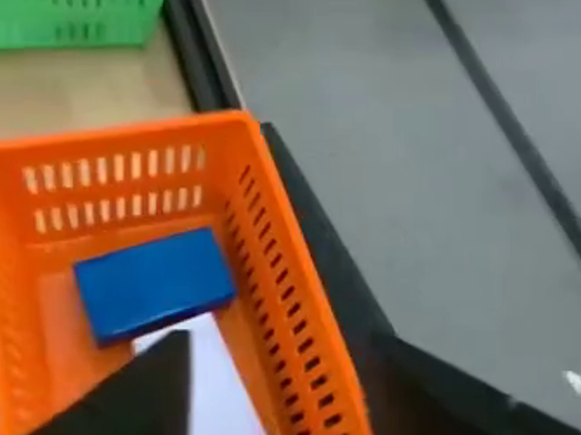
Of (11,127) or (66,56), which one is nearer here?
(11,127)

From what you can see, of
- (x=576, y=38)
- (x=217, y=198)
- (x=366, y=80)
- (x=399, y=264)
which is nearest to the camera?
(x=217, y=198)

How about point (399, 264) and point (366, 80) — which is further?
point (366, 80)

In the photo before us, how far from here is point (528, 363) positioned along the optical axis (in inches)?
48.50

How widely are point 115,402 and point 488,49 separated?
1.79m

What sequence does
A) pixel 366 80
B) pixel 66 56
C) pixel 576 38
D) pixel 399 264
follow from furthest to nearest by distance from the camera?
pixel 576 38, pixel 366 80, pixel 399 264, pixel 66 56

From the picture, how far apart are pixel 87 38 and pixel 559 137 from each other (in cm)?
152.9

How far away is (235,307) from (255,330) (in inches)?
0.55

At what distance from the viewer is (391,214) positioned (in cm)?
134.5

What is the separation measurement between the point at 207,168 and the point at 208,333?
6.7 centimetres

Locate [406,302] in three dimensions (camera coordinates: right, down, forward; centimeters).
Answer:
(24.3, 18.2, 123.7)

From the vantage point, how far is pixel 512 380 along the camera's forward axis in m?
1.21

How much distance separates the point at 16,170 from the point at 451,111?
1.47 meters

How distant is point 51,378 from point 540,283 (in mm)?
1312

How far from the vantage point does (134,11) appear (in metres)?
0.28

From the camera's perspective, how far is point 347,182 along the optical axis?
1.36m

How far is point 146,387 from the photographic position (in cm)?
7.7

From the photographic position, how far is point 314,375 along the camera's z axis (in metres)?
0.20

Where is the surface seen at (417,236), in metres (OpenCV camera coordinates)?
(0.281, 0.046, 1.330)

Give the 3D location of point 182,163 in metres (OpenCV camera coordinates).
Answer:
(-0.043, -0.021, 0.227)

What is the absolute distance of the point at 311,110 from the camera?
1.45 m

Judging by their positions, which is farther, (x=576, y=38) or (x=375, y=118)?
(x=576, y=38)

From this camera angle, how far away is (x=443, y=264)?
4.291ft
